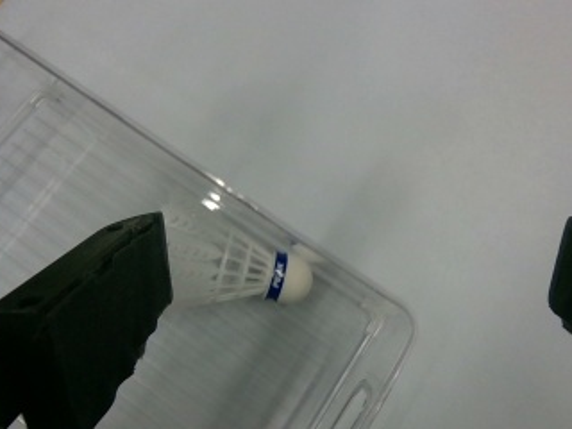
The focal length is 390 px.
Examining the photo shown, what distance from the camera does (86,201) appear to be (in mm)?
238

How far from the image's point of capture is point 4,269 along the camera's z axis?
232mm

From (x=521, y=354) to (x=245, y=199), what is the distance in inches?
7.08

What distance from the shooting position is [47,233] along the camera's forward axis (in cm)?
23.5

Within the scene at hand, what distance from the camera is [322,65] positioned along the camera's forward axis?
24.8 cm

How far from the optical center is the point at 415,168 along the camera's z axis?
0.754 ft

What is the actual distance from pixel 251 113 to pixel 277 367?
0.15 meters

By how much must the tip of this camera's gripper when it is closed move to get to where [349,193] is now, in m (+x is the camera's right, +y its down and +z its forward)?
(0.017, -0.020, 0.117)

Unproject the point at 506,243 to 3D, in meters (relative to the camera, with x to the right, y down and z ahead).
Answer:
(0.130, 0.017, 0.217)

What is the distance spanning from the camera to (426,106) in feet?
0.78

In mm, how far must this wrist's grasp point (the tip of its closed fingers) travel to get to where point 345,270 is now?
112

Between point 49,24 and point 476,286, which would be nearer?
point 476,286

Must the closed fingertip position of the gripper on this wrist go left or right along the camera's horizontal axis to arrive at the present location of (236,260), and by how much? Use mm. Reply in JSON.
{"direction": "left", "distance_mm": 48}

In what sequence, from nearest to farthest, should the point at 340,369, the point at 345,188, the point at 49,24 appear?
1. the point at 340,369
2. the point at 345,188
3. the point at 49,24

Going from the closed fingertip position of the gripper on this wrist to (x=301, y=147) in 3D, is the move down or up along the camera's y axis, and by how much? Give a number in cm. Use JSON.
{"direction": "up", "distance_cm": 4.8}

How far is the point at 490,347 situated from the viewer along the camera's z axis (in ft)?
0.68

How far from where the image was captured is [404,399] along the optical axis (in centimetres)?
20.4

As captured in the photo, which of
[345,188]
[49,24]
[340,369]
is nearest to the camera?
[340,369]

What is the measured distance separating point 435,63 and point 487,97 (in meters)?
0.04

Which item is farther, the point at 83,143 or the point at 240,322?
the point at 83,143

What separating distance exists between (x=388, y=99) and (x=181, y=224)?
14.8 centimetres

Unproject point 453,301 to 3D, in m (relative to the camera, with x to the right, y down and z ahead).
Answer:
(0.095, 0.050, 0.213)

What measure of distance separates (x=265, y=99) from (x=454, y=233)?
142mm

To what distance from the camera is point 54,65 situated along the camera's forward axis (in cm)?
25.7

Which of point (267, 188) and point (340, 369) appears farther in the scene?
point (267, 188)

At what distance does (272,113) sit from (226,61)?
4.7 cm

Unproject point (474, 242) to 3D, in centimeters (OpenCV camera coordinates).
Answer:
(11.1, 1.6, 21.8)
